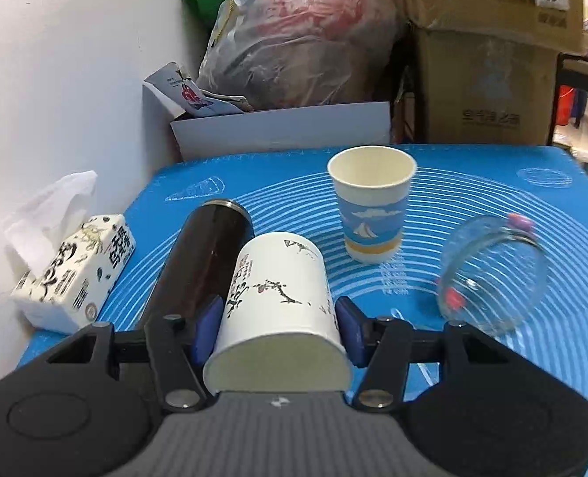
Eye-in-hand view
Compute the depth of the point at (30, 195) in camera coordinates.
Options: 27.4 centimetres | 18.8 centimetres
27.4 centimetres
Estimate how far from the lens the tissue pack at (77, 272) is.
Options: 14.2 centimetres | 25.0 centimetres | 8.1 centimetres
25.0 centimetres
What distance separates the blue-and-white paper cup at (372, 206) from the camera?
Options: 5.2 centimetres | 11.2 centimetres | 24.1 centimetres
24.1 centimetres
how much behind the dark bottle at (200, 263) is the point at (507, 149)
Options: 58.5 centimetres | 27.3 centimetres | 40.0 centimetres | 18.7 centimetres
18.7 centimetres
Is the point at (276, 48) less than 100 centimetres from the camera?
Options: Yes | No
Yes
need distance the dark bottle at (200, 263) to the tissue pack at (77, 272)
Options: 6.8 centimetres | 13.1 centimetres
13.1 centimetres
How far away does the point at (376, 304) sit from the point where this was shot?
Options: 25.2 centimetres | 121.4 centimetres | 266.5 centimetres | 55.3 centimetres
25.2 centimetres
